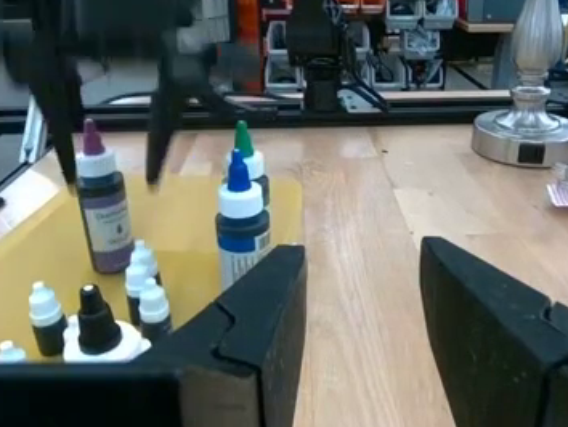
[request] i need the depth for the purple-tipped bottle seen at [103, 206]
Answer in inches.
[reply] 14.9 inches
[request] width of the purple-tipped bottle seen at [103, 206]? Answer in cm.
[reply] 3.2 centimetres
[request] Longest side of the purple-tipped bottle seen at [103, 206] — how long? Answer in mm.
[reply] 119 millimetres
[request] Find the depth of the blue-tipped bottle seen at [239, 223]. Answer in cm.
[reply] 27.8 centimetres
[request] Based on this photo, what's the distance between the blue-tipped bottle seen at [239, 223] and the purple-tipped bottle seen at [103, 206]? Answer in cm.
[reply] 15.3 centimetres
